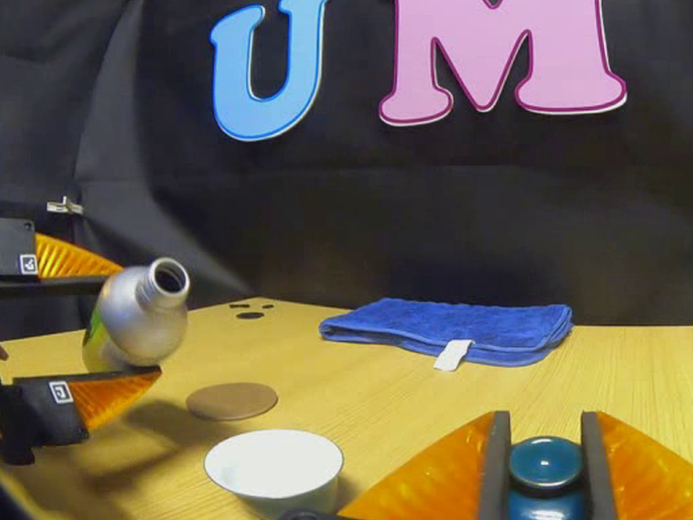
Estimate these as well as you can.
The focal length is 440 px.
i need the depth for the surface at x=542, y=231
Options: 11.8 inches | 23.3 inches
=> 23.3 inches
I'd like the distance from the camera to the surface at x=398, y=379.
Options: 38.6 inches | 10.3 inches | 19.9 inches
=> 19.9 inches
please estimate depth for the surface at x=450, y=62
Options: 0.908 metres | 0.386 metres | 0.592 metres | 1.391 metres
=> 0.592 metres
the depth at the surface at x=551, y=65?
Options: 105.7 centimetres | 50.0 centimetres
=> 50.0 centimetres
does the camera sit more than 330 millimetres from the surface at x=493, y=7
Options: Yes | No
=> Yes
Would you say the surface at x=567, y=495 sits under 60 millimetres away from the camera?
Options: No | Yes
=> No
